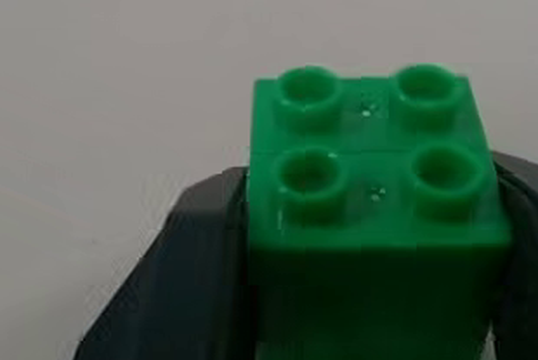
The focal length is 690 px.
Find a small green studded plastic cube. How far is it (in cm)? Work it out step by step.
Location: (375, 233)
Edge pixels: (249, 237), (511, 233)
Span in pixels = √((511 − 249)² + (237 − 233)²) = 262 px
Real span ≈ 2.9 cm
Distance from the camera = focal length × real span / span in pixels = 690 × 2.9 / 262 = 7.6 cm
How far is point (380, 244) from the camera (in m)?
0.076
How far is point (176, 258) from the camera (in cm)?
6.8
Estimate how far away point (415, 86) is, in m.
0.093
